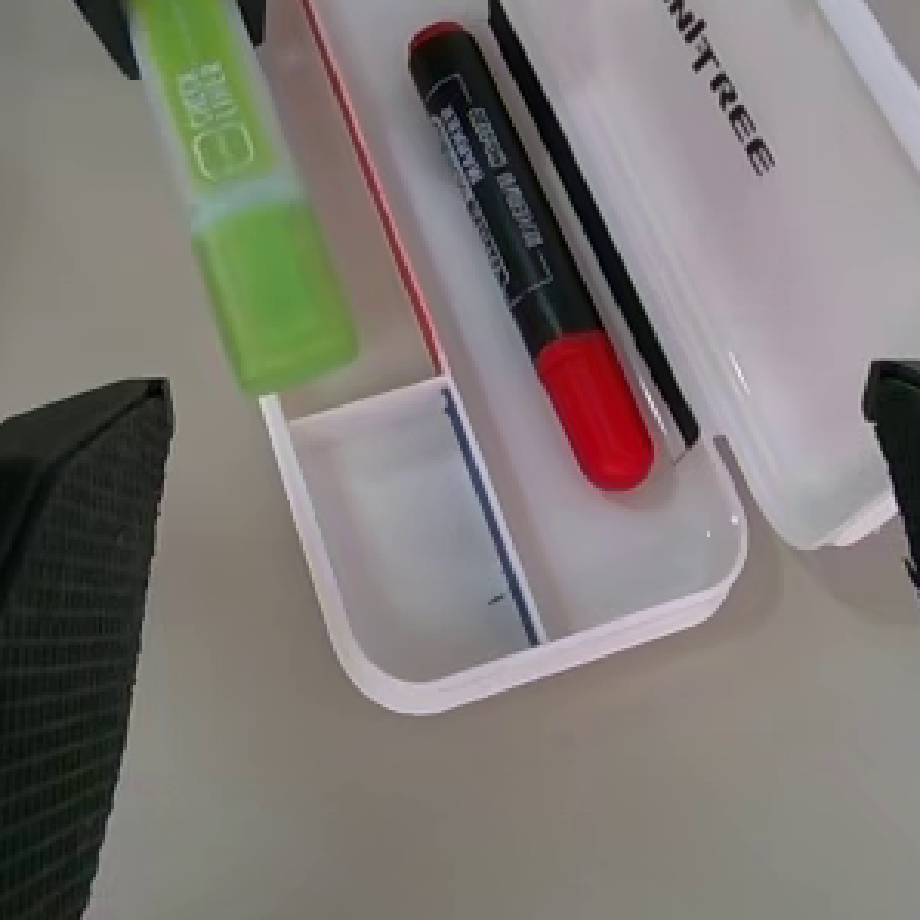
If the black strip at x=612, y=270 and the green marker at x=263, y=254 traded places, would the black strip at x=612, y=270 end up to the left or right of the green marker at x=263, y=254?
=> left
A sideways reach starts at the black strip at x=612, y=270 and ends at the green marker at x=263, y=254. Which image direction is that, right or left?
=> left
